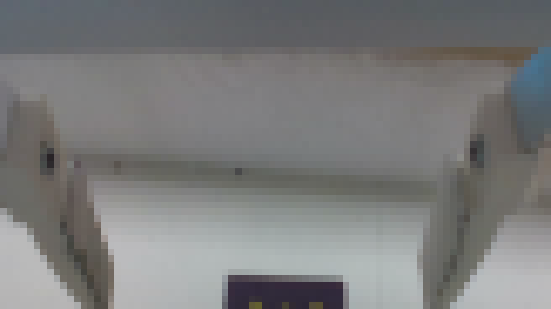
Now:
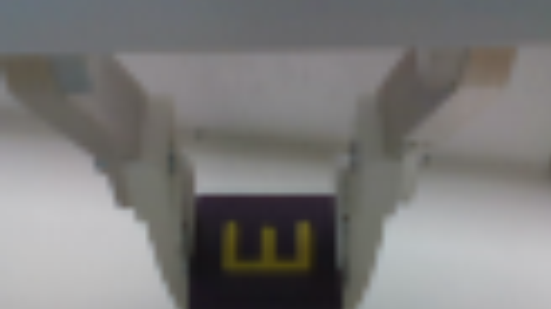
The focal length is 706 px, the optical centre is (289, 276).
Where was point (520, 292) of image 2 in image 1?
[545, 300]
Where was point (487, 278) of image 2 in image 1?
[513, 288]
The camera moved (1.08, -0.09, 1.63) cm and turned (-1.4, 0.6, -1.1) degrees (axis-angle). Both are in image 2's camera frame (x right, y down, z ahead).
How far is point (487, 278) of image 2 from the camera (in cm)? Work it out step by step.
Match in image 1: (513, 288)
Lens distortion: small
Without the rotation = (513, 288) rotated by (1.4, -0.6, 1.1) degrees = (505, 275)
Disparity in x = 505 − 487 = 18 px
Pixels from centre = 505 − 289 = 216 px
Depth = (focal length × move right − pixels from centre × move ahead) / disparity = (706 × 1.08 − 216 × 1.63) / 18 = (762.48 − 352.08) / 18 = 410.4 / 18 = 22.8 cm
